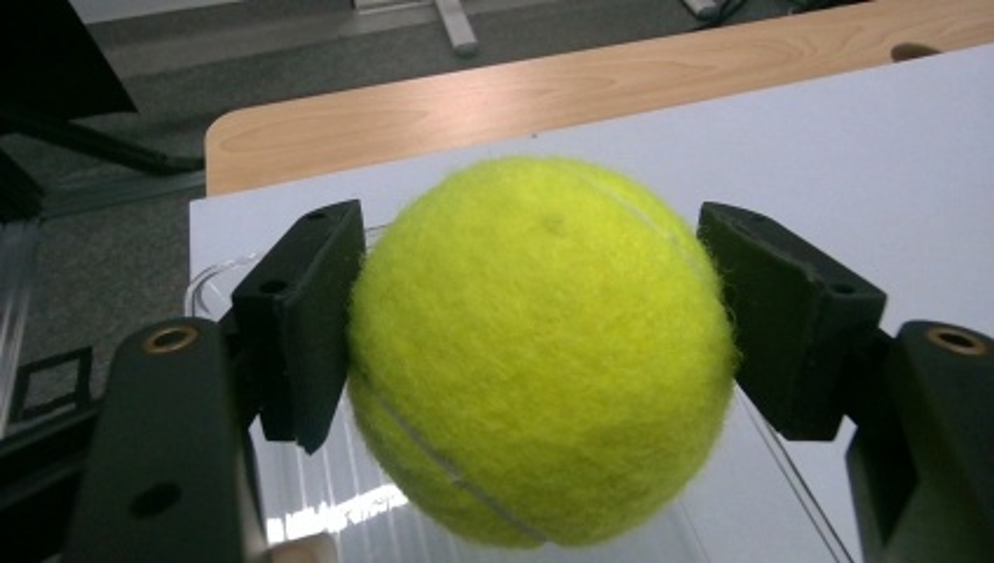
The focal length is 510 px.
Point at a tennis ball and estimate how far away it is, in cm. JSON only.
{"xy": [540, 334], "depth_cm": 7.6}
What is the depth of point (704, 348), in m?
0.08
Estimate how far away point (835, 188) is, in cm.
30.2
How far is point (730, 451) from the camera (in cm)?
21.2
